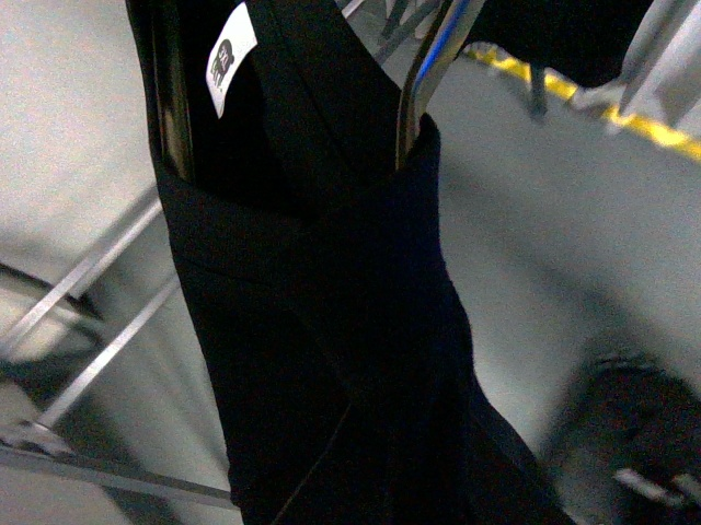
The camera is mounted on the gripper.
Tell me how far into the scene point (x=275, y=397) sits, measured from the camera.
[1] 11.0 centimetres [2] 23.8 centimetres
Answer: [1] 11.0 centimetres
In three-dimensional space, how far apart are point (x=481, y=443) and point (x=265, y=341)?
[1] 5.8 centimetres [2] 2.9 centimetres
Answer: [1] 5.8 centimetres
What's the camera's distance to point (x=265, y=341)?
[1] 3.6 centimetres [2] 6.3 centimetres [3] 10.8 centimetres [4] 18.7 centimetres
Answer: [3] 10.8 centimetres
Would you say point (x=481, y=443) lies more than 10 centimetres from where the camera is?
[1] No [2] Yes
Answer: [1] No
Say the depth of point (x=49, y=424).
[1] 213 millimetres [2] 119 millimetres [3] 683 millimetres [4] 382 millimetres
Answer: [3] 683 millimetres
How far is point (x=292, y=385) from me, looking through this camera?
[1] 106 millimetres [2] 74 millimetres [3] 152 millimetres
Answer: [1] 106 millimetres
